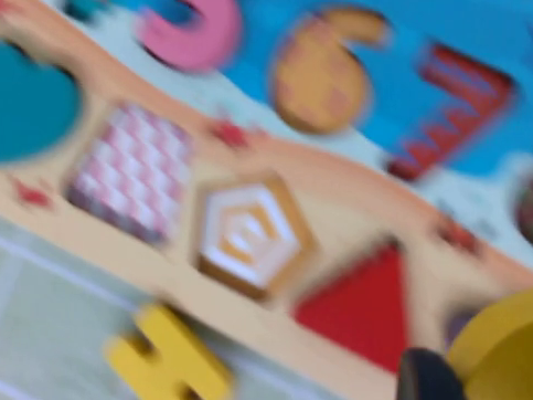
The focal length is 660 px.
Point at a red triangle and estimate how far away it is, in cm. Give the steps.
Position in the image: (355, 311)
Endpoints: (343, 346), (397, 244)
Span in the image = sqrt((397 - 343)**2 + (346 - 244)**2) = 115 px
Actual span ~ 3.4 cm
Depth = focal length * actual span / span in the image = 660 * 3.4 / 115 = 19.5 cm
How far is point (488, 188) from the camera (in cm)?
19.2
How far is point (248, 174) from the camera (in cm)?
19.8
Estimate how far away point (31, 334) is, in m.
0.208
